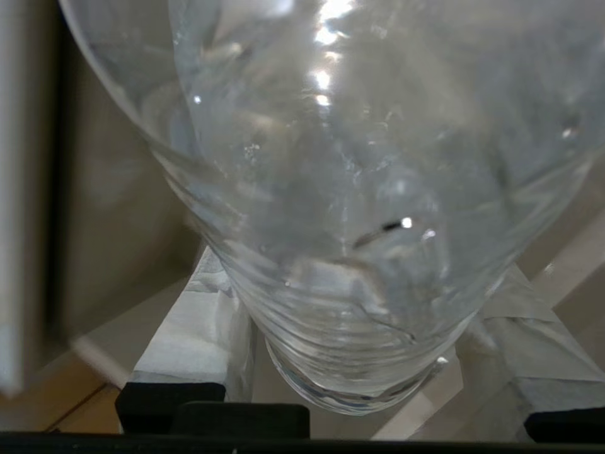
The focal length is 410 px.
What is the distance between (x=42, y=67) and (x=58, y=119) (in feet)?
0.11

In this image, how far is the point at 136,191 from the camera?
0.35 meters

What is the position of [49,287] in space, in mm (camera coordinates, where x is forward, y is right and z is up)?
(310, -188, -45)

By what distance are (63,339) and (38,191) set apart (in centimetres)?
17.9

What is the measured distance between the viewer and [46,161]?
0.24 metres

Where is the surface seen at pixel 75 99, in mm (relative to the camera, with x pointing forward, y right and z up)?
(239, -129, 73)

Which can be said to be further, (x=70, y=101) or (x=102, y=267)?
(x=102, y=267)

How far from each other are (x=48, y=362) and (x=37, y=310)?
0.08 meters

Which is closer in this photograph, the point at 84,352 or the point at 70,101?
the point at 70,101

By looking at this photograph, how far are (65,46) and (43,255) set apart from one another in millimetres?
145

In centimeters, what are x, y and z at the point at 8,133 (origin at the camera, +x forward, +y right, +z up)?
(22.6, -15.8, 5.0)

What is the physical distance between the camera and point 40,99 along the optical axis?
21.8cm

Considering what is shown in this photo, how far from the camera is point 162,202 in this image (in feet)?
1.32

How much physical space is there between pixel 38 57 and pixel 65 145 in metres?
0.06

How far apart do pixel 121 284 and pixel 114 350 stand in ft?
0.21

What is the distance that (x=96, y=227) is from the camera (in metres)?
0.33

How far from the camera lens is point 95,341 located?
0.39 meters

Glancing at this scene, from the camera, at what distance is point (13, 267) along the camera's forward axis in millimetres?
276

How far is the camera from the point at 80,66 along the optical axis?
0.753 ft

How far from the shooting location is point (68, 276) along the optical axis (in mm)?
325
